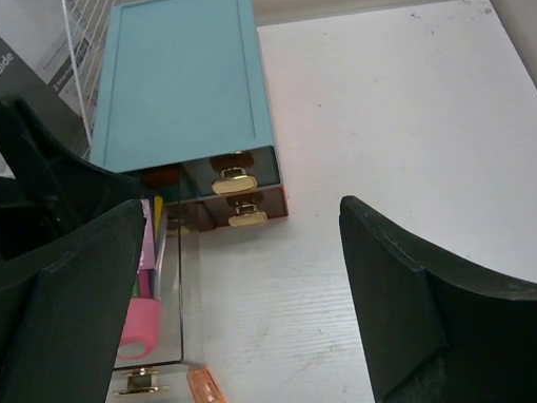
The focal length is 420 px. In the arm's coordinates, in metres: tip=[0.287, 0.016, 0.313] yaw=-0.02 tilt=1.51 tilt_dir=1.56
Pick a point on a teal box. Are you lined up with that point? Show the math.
Teal box: pixel (182, 101)
Going straight down, the gripper lands at: (302, 361)
Error right in the image ≈ -0.085 m
Error up in the image ≈ 0.194 m
Image right, in the arm's axes = (cos(yaw), sin(yaw)) = (cos(-0.02), sin(-0.02)) = (1.000, -0.020)
Image up, in the arm's axes = (-sin(yaw), cos(yaw)) = (0.020, 1.000)
Move = error right × image right + error up × image up = -0.085 × (1.000, -0.020) + 0.194 × (0.020, 1.000) = (-0.081, 0.196) m
Target = tip + move = (0.287, 0.016) + (-0.081, 0.196) = (0.206, 0.212) m
Length of the move = √((-0.081)² + 0.196²) = 0.212 m
Lined up (within 0.02 m)? 0.212 ≥ 0.02, so no
